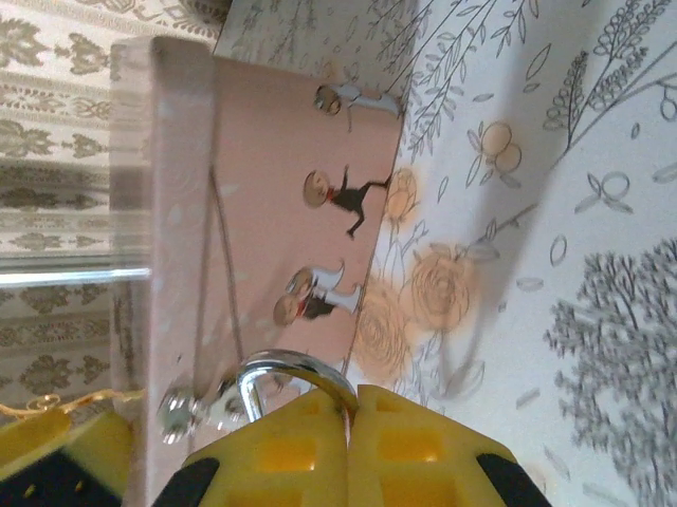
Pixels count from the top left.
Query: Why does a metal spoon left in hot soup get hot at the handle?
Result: Metal conducts heat well, so heat travels from the soup along the spoon to the handle.
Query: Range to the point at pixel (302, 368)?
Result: 8.2 cm
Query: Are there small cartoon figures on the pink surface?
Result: Yes, several small cartoon figures are on the pink surface.
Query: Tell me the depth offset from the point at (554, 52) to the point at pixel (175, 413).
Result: 4.1 cm
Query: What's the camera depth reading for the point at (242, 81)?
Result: 12.0 cm
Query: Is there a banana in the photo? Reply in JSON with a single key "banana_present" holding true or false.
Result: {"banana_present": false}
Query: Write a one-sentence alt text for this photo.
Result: Yellow gripper fingers meet at a curved shiny metal piece beside a pink box decorated with small figures, on a surface with a floral and leaf pattern.
